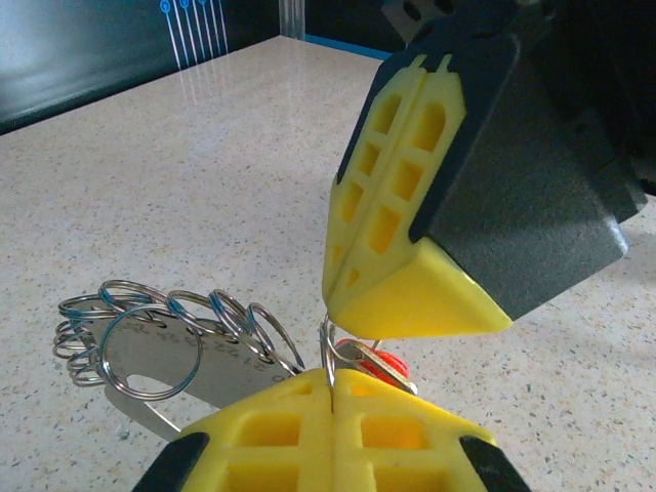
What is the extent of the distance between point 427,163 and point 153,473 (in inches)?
2.71

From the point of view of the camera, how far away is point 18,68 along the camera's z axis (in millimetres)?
480

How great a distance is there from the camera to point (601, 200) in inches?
3.26

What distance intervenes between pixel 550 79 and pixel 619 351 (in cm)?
28.0

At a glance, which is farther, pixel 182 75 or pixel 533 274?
pixel 182 75

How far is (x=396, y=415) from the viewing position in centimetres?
7.0

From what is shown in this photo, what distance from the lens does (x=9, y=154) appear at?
44.1 cm

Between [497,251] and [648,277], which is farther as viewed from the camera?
[648,277]

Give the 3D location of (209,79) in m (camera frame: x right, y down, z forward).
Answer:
(-0.183, -0.257, 0.615)

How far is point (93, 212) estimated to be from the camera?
0.370m

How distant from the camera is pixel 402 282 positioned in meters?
0.081

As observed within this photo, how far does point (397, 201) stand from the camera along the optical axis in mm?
86

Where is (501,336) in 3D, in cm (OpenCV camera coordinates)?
(12.2, 6.4, 28.0)

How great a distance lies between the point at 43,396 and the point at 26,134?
37.6 centimetres

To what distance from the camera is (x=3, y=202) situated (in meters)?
0.378

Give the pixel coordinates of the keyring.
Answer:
(154, 338)

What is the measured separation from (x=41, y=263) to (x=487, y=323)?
1.168 feet
